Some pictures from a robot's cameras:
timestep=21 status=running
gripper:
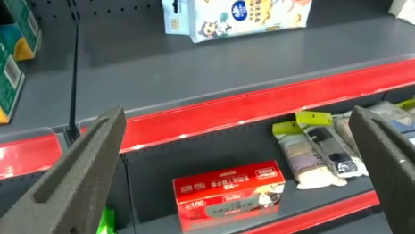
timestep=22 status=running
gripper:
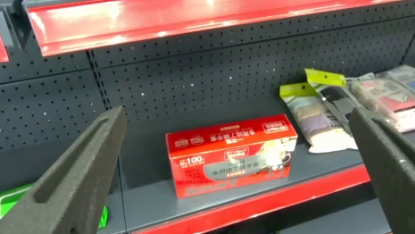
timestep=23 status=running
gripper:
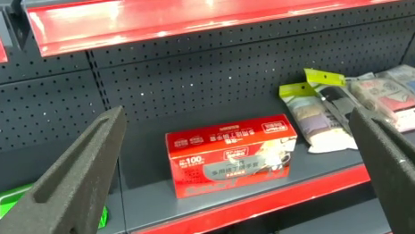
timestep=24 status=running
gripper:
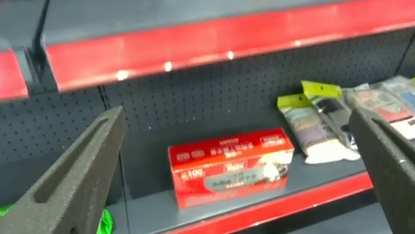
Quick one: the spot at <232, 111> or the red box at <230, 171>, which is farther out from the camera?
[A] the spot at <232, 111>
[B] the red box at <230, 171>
A
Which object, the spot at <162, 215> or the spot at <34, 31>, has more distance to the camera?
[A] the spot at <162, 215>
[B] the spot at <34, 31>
A
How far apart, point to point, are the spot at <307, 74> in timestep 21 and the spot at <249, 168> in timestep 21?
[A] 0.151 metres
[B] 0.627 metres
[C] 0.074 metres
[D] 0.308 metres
D
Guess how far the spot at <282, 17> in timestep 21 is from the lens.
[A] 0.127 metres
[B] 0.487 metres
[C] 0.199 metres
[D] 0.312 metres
B
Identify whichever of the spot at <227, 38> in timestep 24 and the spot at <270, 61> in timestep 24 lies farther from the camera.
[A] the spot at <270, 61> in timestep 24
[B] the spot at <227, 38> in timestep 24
A
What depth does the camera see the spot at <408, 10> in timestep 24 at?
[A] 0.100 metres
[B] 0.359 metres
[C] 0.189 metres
B
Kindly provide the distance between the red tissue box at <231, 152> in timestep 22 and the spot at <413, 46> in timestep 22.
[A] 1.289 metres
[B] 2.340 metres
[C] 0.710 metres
C
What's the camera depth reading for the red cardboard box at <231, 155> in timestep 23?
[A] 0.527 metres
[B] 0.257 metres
A
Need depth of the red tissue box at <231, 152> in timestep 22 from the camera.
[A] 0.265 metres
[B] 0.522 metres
B
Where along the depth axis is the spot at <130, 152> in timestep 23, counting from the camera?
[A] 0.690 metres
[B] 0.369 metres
A
